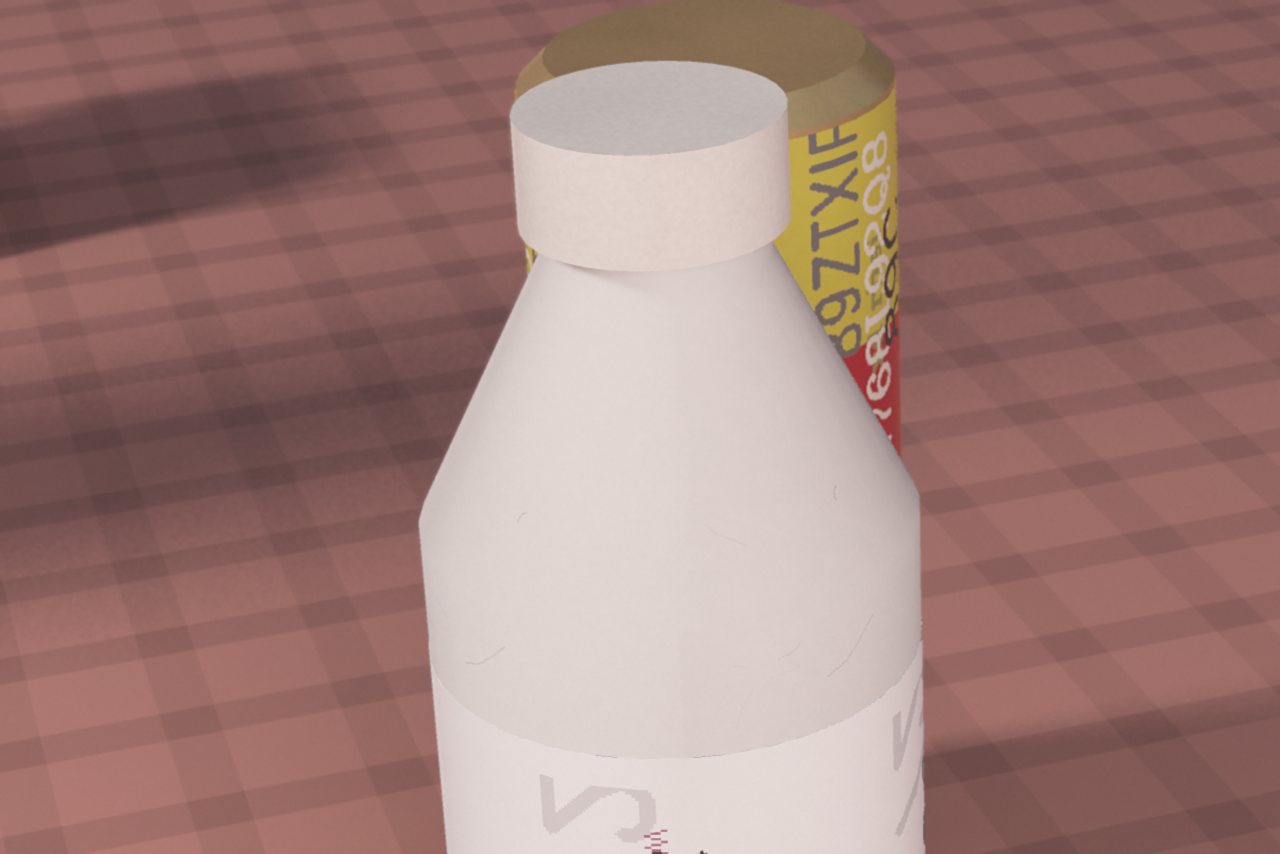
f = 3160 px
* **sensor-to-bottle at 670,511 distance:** 13.2 in
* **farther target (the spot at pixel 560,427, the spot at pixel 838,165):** the spot at pixel 838,165
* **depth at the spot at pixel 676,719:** 13.4 in
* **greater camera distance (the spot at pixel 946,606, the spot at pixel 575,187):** the spot at pixel 946,606
